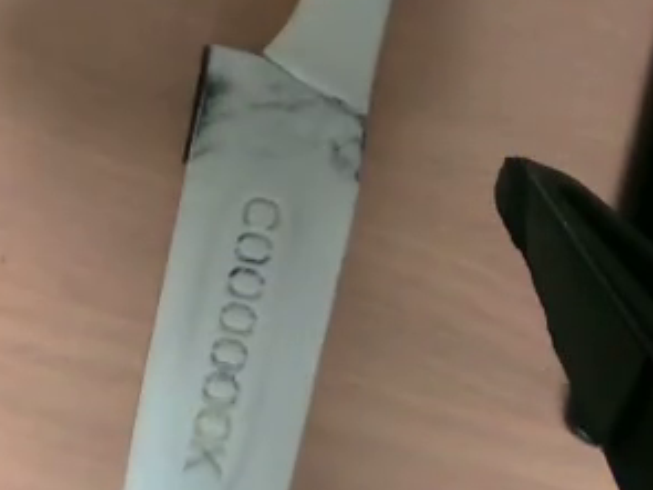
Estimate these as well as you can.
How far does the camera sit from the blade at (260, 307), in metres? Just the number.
0.172
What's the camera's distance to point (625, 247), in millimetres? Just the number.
110
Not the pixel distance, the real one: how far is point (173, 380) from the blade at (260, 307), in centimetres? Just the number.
2.6
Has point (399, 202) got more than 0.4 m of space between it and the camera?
no
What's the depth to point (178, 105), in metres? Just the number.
0.177
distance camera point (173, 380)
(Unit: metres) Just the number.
0.165
